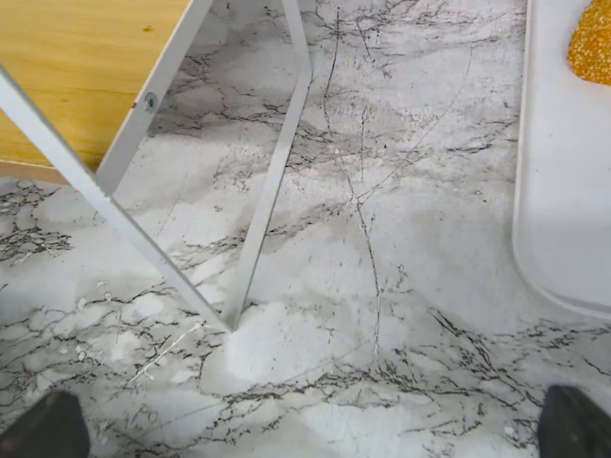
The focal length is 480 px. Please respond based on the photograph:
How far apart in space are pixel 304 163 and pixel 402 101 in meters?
0.090

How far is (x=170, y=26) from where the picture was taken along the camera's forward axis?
205 millimetres

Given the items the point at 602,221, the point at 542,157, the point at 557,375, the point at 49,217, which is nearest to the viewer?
the point at 557,375

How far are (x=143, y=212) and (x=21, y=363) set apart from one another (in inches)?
4.65

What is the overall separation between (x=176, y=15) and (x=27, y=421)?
0.169 metres

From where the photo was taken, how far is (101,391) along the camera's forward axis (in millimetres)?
314

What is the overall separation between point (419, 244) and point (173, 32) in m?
0.193

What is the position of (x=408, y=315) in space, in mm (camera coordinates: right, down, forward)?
(61, 46, 296)

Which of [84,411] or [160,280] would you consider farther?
[160,280]

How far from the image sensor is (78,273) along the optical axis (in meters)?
0.357

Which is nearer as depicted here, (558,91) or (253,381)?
(253,381)

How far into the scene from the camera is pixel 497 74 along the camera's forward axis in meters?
0.359

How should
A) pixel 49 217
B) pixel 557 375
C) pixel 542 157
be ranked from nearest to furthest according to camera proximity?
pixel 557 375
pixel 542 157
pixel 49 217

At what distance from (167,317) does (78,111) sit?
0.547ft

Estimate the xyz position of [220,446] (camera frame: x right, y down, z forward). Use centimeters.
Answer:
(-4.7, 10.8, 28.6)

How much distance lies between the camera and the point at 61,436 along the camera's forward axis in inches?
3.77

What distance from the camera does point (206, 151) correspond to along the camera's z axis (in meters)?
0.386

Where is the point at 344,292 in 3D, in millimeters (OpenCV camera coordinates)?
(24, 34, 311)

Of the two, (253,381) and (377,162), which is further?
(377,162)

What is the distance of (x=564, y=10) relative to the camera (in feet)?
1.199

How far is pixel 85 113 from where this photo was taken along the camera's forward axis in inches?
7.46

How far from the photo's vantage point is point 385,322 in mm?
297
